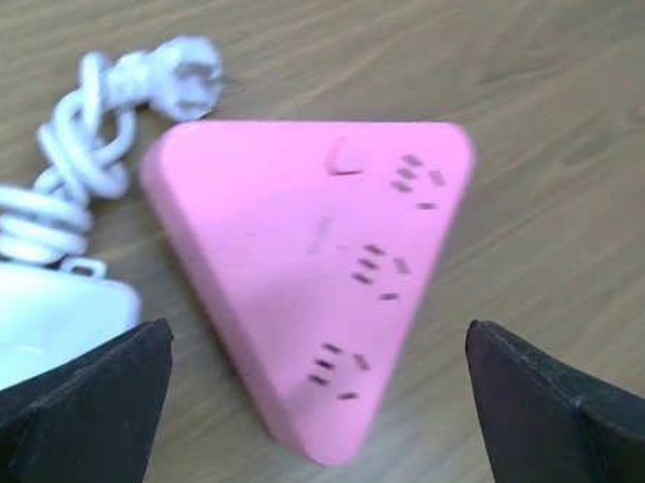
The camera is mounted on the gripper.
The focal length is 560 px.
Let me know the depth of pixel 498,462. (Unit: cm)
12.0
What distance separates the white plug located at 183,77 from pixel 500,442? (Unit: cm)
17.3
distance from camera to the white plug located at 183,77? (Unit: cm)
21.9
What is the true 3D distance from pixel 578,361 to pixel 253,274? (Unit: cm)
18.4
Tell me how far into the scene pixel 578,361 sits, measured from the camera. (Unit: cm)
27.7
What is the direct line distance between pixel 635,83 and pixel 387,267? (Unit: cm)
21.7
depth of pixel 253,274
(Unit: cm)
19.2
closer to camera: pixel 176,215 or pixel 635,83?
pixel 176,215
